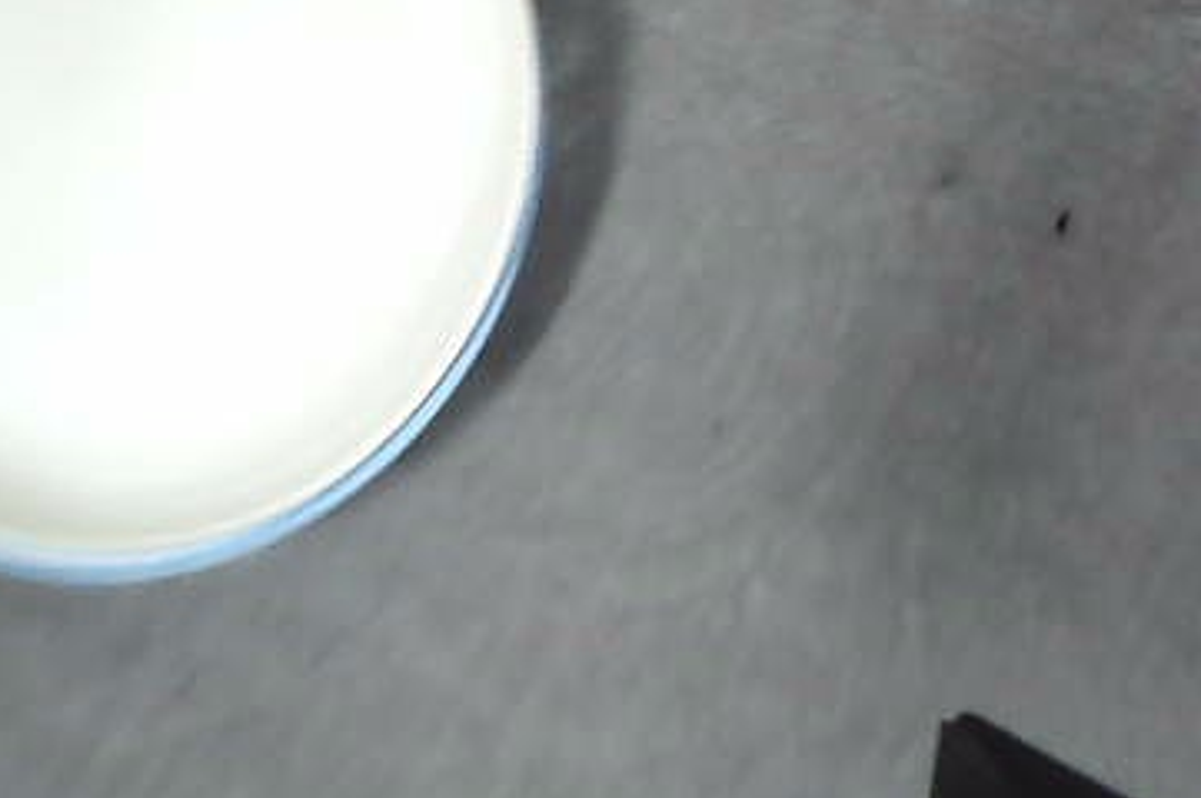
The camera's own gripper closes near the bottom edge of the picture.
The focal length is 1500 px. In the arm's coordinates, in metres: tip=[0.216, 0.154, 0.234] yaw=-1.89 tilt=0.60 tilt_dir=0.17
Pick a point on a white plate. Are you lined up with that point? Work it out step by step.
White plate: pixel (101, 98)
Where the gripper would land if it went straight down: (677, 687)
Offset right in the picture: about -0.130 m
Offset up in the picture: about 0.135 m
Picture right, in the arm's axes = (cos(yaw), sin(yaw)) = (cos(-1.89), sin(-1.89)) = (-0.314, -0.949)
Picture up, in the arm's axes = (-sin(yaw), cos(yaw)) = (0.949, -0.314)
Move = offset right * picture right + offset up * picture up = -0.130 * (-0.314, -0.949) + 0.135 * (0.949, -0.314) = (0.169, 0.081) m
Target = tip + move = (0.216, 0.154) + (0.169, 0.081) = (0.385, 0.235) m
Length of the move = sqrt(0.169^2 + 0.081^2) = 0.187 m
Lined up (within 0.02 m)? 0.187 >= 0.02, so no
